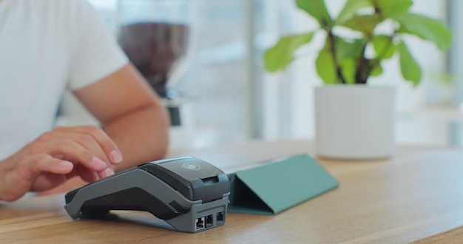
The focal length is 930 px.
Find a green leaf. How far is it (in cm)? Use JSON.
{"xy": [425, 29], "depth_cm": 152.0}
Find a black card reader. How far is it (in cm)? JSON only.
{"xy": [159, 194], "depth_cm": 107.1}
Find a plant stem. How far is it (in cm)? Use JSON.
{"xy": [334, 57], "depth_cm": 162.4}
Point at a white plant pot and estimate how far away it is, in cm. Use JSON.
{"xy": [354, 121], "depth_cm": 161.4}
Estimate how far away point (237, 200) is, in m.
1.195
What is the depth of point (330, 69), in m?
1.666
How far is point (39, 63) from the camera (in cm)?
163.6
